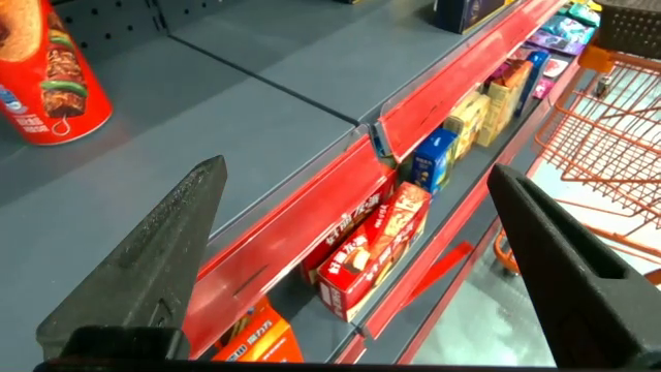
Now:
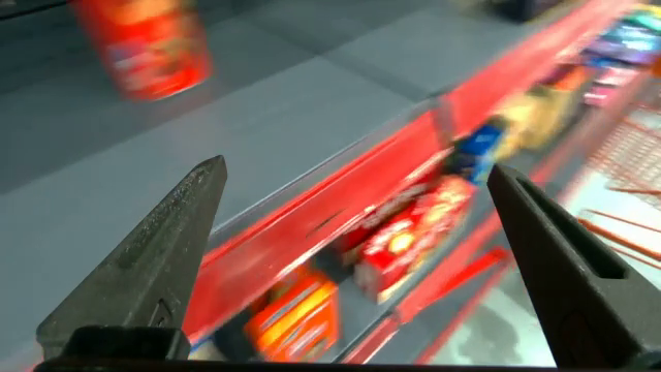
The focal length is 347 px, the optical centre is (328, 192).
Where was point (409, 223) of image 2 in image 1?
[371, 236]
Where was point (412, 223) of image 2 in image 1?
[374, 236]
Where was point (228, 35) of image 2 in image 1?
[147, 61]
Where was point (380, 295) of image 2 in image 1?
[347, 313]
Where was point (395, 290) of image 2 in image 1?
[362, 307]
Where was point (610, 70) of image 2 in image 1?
[553, 62]
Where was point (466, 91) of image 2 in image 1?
[403, 109]
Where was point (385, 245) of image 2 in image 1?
[348, 262]
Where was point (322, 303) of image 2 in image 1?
[282, 337]
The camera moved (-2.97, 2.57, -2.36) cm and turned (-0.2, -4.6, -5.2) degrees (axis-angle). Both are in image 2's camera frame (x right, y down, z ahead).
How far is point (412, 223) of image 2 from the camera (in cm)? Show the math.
In image 1: (374, 236)
Lens distortion: small
Without the rotation = (374, 236) rotated by (0.2, 4.6, 5.2) degrees = (398, 241)
Parallax in y = 241 − 223 = 18 px
Pixels from centre = 241 − 192 = 49 px
Depth = (focal length × move down − pixels from centre × move ahead) ÷ parallax = (347 × 2.57 − 49 × (-2.36)) ÷ 18 = (891.79 − (-115.64)) ÷ 18 = 1007.43 ÷ 18 = 56.0 cm
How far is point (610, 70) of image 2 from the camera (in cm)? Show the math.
In image 1: (553, 62)
Lens distortion: small
Without the rotation = (553, 62) rotated by (0.2, 4.6, 5.2) degrees = (607, 76)
Parallax in y = 76 − 70 = 6 px, too small to triangulate
Estimated depth ≈ 85.1 cm
